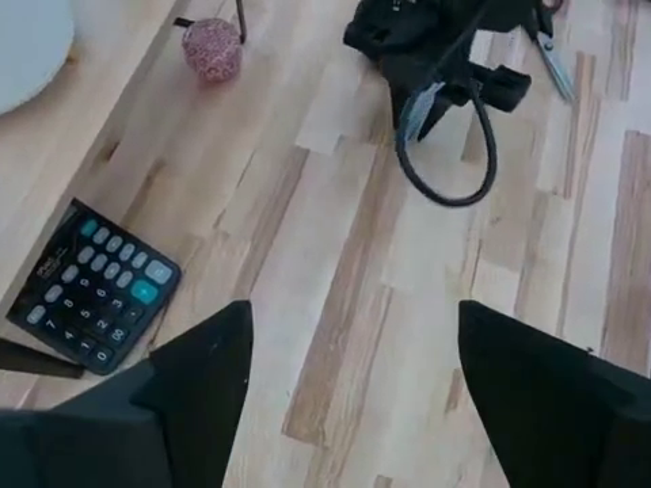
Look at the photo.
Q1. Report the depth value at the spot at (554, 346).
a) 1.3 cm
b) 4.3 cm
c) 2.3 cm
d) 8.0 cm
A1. d

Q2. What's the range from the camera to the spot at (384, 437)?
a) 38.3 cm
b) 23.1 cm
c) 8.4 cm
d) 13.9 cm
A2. a

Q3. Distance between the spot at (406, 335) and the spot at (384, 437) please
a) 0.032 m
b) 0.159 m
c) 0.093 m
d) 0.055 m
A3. c

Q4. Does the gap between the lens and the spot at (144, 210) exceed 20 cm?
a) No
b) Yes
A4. b

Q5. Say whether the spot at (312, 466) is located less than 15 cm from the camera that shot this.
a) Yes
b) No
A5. b

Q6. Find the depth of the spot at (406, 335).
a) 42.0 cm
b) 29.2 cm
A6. a

